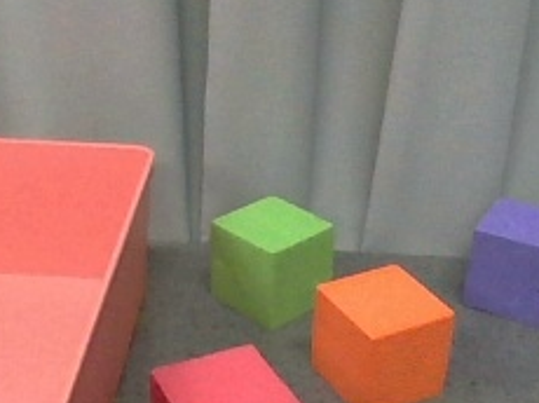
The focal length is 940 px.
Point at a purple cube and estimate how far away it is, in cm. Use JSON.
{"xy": [526, 240], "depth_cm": 62.8}
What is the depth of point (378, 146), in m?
0.702
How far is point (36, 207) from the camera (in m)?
0.638
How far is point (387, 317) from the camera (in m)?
0.541
